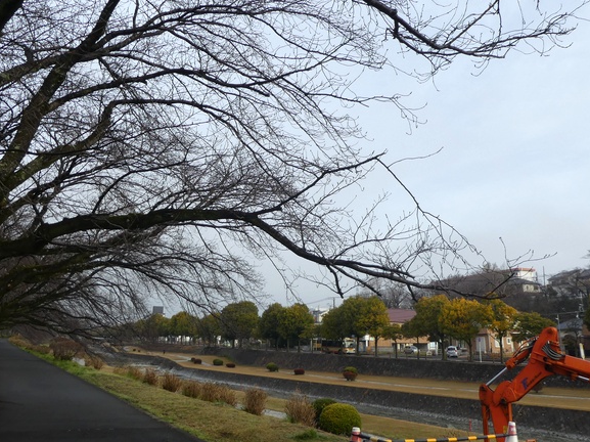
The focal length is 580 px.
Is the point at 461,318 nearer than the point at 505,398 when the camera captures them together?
No

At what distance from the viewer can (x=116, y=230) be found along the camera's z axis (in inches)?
292

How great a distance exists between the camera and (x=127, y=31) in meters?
7.10

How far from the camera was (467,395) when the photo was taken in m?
30.5

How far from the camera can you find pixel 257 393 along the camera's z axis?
17610 mm

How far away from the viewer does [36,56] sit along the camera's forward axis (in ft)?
19.3

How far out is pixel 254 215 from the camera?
22.0 ft

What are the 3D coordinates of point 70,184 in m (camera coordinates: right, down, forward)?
(-3.47, -0.56, 8.86)

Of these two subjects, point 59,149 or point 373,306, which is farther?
point 373,306

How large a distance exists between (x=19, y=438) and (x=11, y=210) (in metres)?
6.06

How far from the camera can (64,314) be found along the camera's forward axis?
16787 millimetres

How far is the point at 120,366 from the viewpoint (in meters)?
38.7

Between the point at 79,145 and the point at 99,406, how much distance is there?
12.6 meters

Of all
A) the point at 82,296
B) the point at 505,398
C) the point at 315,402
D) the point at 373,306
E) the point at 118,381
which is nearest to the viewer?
the point at 505,398

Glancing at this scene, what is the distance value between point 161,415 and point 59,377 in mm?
15667

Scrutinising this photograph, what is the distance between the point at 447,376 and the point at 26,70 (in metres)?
39.0

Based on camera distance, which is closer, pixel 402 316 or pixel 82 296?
pixel 82 296

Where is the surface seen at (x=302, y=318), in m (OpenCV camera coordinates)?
(0.75, 10.41, 62.46)

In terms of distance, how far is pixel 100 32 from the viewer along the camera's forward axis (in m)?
7.04

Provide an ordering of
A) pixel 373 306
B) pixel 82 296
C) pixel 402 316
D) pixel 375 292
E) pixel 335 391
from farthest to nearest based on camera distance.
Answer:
pixel 402 316, pixel 373 306, pixel 335 391, pixel 82 296, pixel 375 292

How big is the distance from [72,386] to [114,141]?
65.1 ft

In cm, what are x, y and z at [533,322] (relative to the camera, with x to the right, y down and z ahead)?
(1704, 725, 4199)

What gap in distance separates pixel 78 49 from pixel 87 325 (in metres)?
11.8
